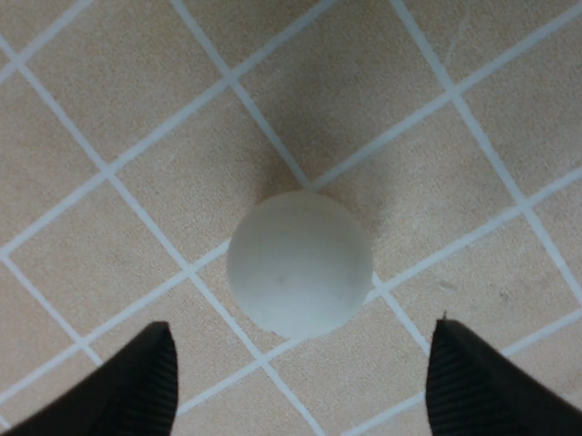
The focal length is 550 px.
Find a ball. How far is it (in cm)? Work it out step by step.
Location: (299, 265)
Edge pixels: (248, 214), (352, 317)
Size in the image = sqrt((352 - 248)^2 + (317 - 214)^2) = 146 px
Actual size ≈ 3.7 cm
Depth = focal length * actual size / size in the image = 550 * 3.7 / 146 = 13.9 cm
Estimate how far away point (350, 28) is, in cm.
14.7
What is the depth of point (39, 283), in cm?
18.0
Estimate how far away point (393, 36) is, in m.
0.15
